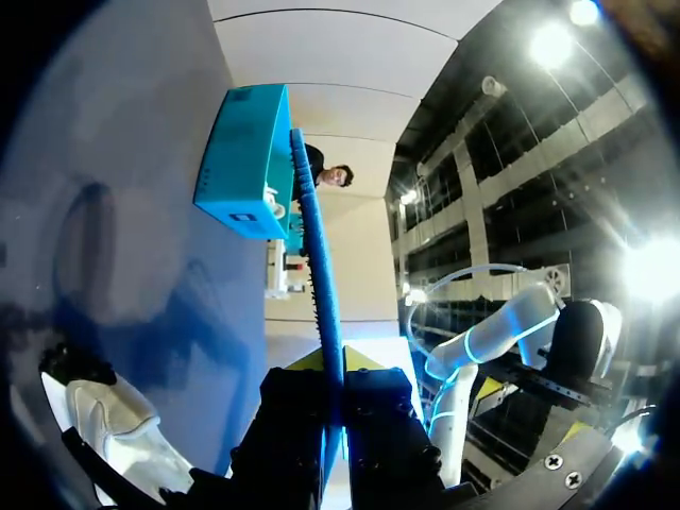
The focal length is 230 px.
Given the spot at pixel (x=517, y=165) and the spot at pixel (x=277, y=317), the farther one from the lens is the spot at pixel (x=517, y=165).
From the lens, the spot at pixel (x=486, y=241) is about 356 cm away.
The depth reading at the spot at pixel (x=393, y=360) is 174 cm.
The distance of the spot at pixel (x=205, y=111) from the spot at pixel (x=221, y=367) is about 57 cm.
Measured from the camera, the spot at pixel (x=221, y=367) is 46 cm away.
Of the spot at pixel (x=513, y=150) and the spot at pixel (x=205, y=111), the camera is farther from the spot at pixel (x=513, y=150).
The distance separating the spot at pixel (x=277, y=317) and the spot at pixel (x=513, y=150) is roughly 469 cm.
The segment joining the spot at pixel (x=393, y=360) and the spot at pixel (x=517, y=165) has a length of 376 cm.
